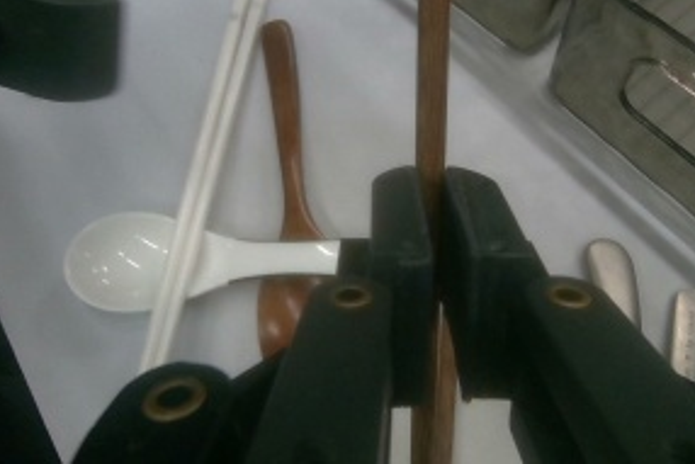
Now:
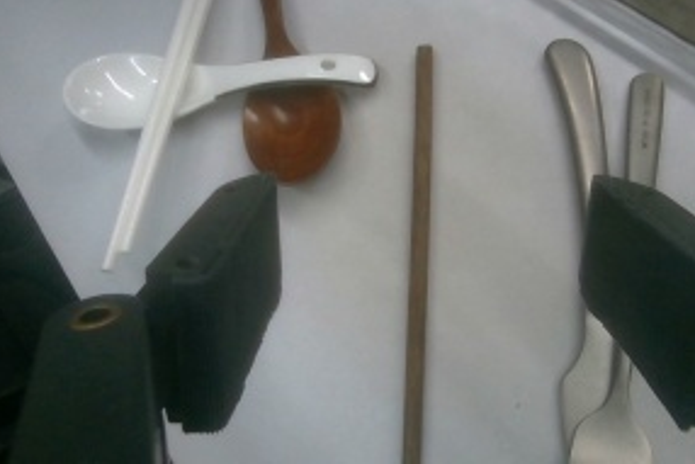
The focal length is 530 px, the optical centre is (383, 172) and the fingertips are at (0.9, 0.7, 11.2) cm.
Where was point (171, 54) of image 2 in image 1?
[182, 216]
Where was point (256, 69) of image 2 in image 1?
[272, 252]
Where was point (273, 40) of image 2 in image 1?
[291, 214]
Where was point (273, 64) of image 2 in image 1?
[290, 248]
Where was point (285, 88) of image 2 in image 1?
[303, 281]
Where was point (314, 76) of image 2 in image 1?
[335, 274]
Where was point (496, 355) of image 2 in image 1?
out of view
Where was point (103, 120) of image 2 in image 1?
[109, 299]
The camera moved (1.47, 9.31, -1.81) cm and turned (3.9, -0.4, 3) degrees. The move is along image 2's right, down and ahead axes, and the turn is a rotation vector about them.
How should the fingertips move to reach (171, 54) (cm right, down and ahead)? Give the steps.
In image 1: (182, 216)
Lens distortion: small
Without the rotation = (182, 216) rotated by (-3.9, 0.4, -3) degrees = (188, 263)
Shift in y = 263 - 54 = 209 px
Pixels from centre = 263 - 172 = 91 px
Depth = (focal length · move down - pixels from centre · move ahead) / shift = (530 · 9.31 - 91 · (-1.81)) / 209 = (4934.3 - (-164.71)) / 209 = 5099.01 / 209 = 24.4 cm
Right of the camera = (x - centre x) · depth / focal length = (171 - 383) · 24.4 / 530 = -9.8 cm
Down from the camera = (y - centre y) · depth / focal length = (54 - 172) · 24.4 / 530 = -5.4 cm
Offset = (right, down, depth) - fingertips = (-9.8, -5.4, 24.4) - (0.9, 0.7, 11.2) = (-10.7, -6.1, 13.2) cm
Between the fingers? no
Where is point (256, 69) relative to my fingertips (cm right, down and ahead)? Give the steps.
In image 1: (272, 252)
Lens distortion: small
Without the rotation = (272, 252) rotated by (-3.9, 0.4, -3) degrees = (280, 295)
Shift in y = 295 - 69 = 226 px
Pixels from centre = 295 - 172 = 123 px
Depth = (focal length · move down - pixels from centre · move ahead) / shift = (530 · 9.31 - 123 · (-1.81)) / 226 = (4934.3 - (-222.63)) / 226 = 5156.93 / 226 = 22.8 cm
Right of the camera = (x - centre x) · depth / focal length = (256 - 383) · 22.8 / 530 = -5.5 cm
Down from the camera = (y - centre y) · depth / focal length = (69 - 172) · 22.8 / 530 = -4.4 cm
Offset = (right, down, depth) - fingertips = (-5.5, -4.4, 22.8) - (0.9, 0.7, 11.2) = (-6.4, -5.1, 11.6) cm
Between the fingers? no
